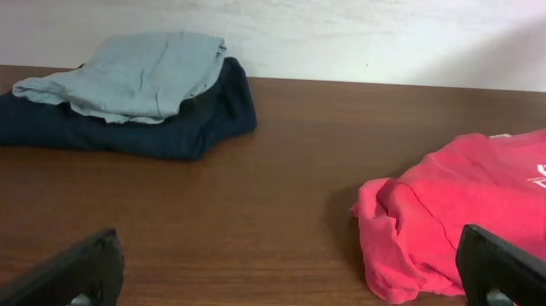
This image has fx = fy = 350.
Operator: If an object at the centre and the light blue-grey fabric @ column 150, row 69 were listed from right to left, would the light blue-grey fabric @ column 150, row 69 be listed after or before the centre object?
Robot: after
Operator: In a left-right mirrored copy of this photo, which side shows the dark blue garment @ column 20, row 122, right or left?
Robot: right
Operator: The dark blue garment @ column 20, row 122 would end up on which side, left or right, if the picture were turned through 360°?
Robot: left
